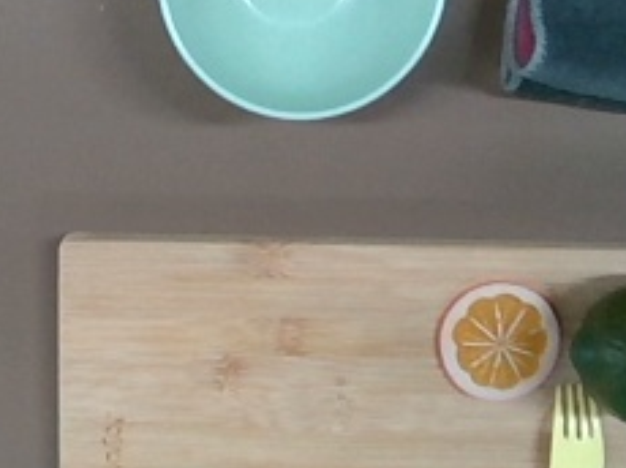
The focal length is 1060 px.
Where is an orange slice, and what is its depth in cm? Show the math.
Pixel: (496, 341)
Endpoints: (436, 341), (559, 341)
Size in the image = 559 - 436 = 123 px
True size: about 5.8 cm
Distance = focal length * true size / size in the image = 1060 * 5.8 / 123 = 50.0 cm
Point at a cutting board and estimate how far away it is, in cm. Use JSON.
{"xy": [268, 428], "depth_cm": 50.5}
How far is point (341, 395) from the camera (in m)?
0.502
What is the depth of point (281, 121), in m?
0.497
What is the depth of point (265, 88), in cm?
45.9
